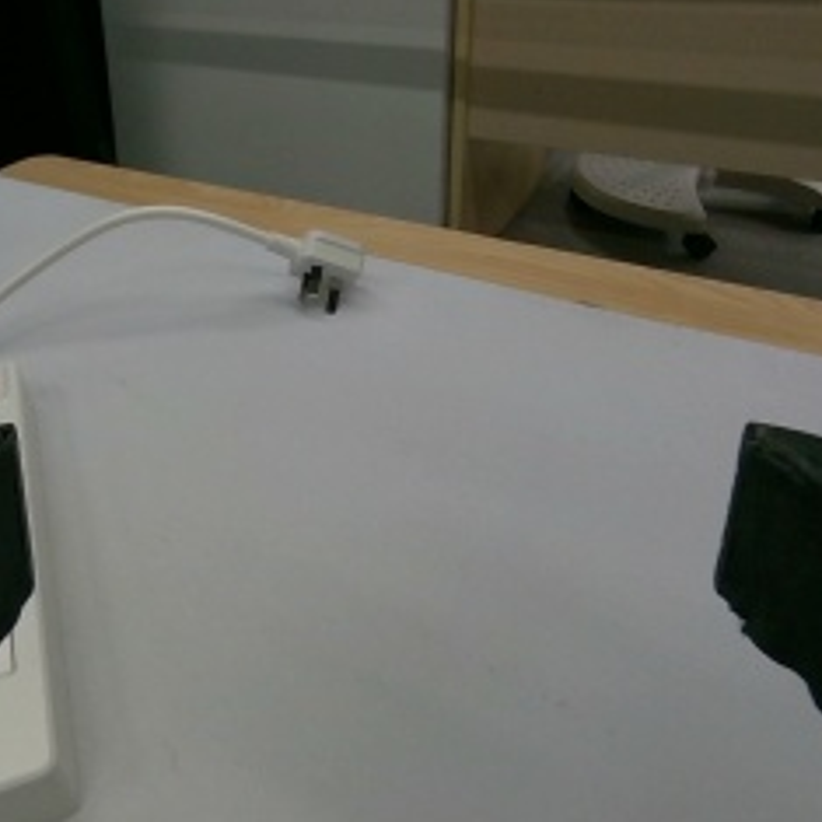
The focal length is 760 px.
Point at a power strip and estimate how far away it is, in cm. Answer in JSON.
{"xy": [1, 778], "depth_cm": 19.7}
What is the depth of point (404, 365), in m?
0.375
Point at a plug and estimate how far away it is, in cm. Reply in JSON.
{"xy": [327, 264], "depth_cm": 40.7}
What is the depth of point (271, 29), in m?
1.475
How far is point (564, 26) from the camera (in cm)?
126.9
